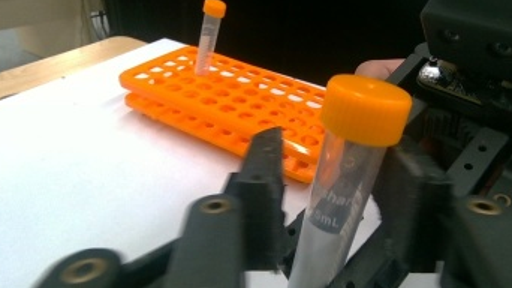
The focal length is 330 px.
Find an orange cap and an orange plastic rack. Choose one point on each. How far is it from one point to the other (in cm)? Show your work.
Orange cap: at (366, 108), depth ≈ 7.5 cm
Orange plastic rack: at (223, 105), depth ≈ 32.6 cm
Difference across the image ≈ 9.4 cm
Depth difference = 32.6 - 7.5 = 25.1 cm
Straight-line distance = √(difference across the image² + depth difference²) = √(9.4² + 25.1²) = 26.8 cm
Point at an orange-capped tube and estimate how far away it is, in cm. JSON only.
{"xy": [214, 8], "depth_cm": 32.0}
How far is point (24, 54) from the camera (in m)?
1.766
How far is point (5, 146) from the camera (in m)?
0.303
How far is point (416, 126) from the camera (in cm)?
14.8
